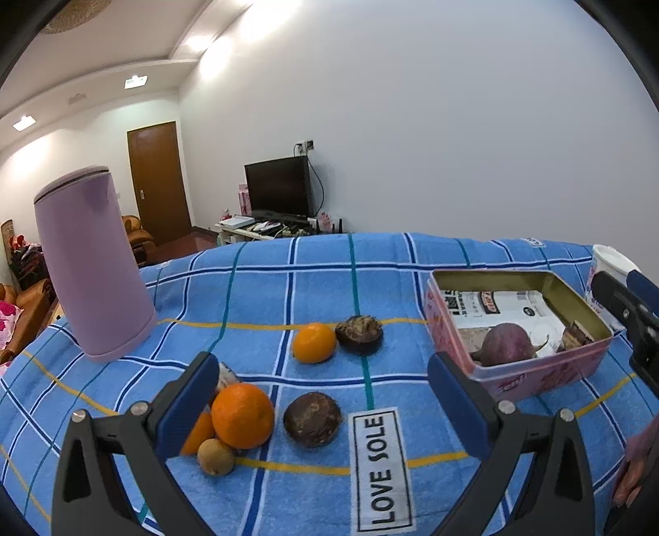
Operator: How far from the camera would you say the large orange at pixel (243, 417) is?
Robot: The large orange at pixel (243, 417) lies at roughly 13.6 cm from the camera.
Operator: The blue checked cloth at pixel (268, 289): how much farther than the dark round fruit at pixel (312, 419)?
Robot: Measured from the camera, the blue checked cloth at pixel (268, 289) sits behind the dark round fruit at pixel (312, 419) by 15.8 cm.
Operator: depth from camera for the small orange at pixel (314, 343)
Robot: The range from the camera to the small orange at pixel (314, 343) is 21.9 cm.
Operator: depth from camera for pixel (406, 116)
Robot: Measured from the camera, pixel (406, 116) is 109.8 cm away.
Operator: At what distance from the camera does pixel (197, 454) appear?
Robot: From the viewpoint of this photo, pixel (197, 454) is 12.4 cm away.
Operator: Pixel (445, 265) is how far from the camera?
Robot: The depth of pixel (445, 265) is 30.1 cm.
Operator: Which of pixel (355, 244) and pixel (421, 86) is the camera farther from?
Robot: From the camera's viewpoint, the farther of pixel (355, 244) and pixel (421, 86) is pixel (421, 86).
